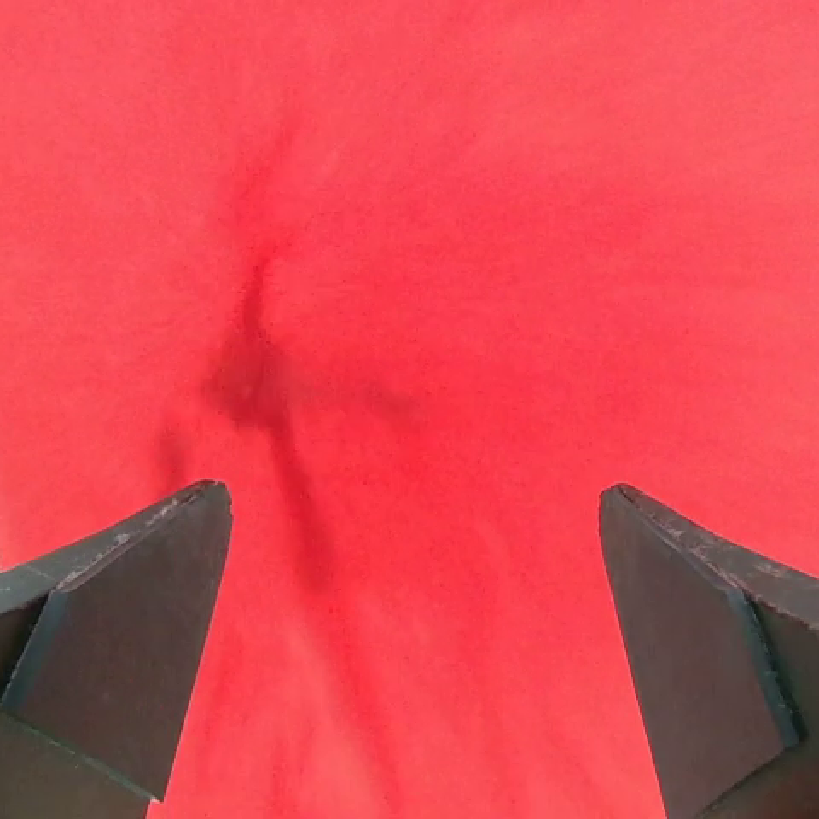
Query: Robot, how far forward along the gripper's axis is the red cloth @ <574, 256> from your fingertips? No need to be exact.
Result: 3in
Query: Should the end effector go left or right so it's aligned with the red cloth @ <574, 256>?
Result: right
